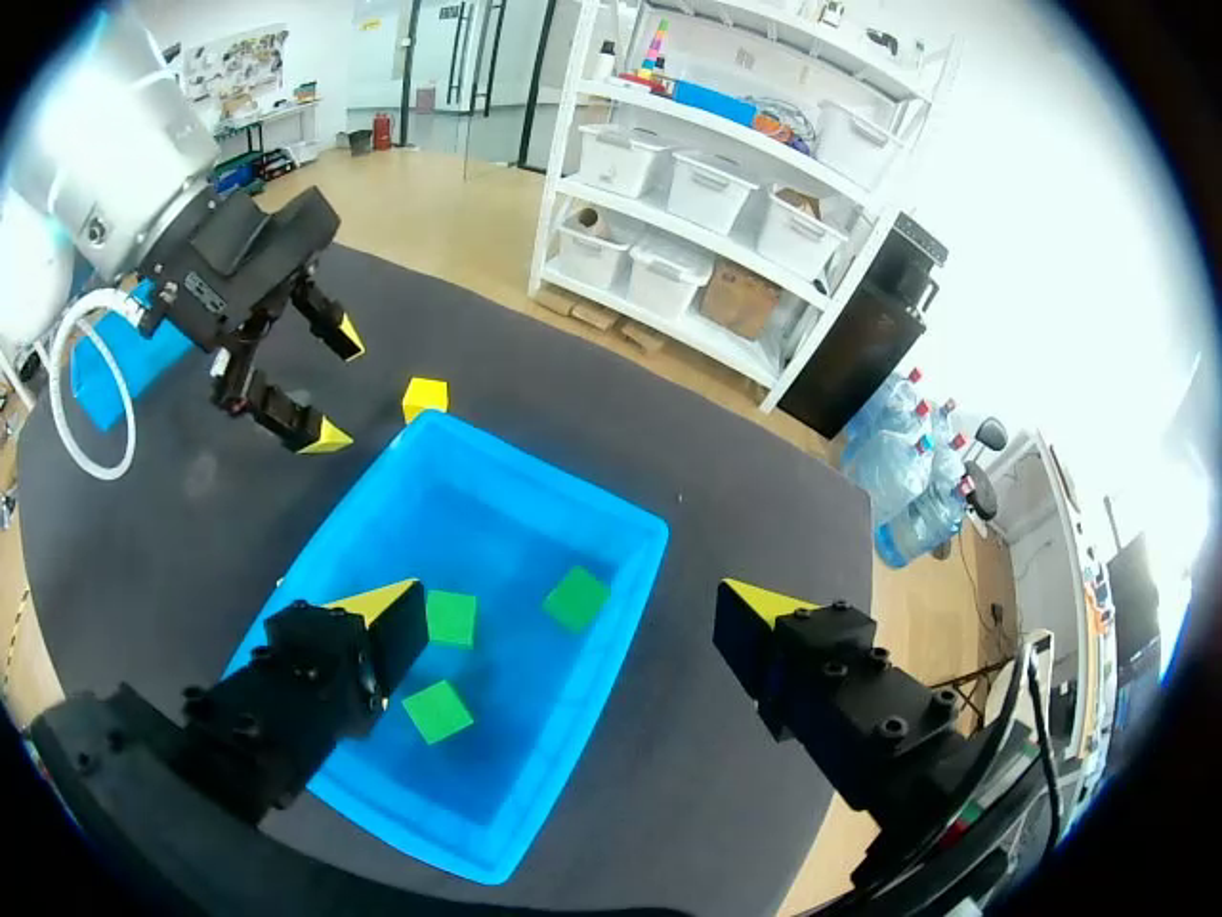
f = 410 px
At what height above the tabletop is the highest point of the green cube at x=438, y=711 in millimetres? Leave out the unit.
40
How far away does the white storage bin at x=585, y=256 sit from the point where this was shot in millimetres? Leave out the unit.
1447
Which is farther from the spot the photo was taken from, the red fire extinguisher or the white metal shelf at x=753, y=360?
red fire extinguisher
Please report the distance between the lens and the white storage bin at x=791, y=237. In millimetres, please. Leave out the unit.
1043
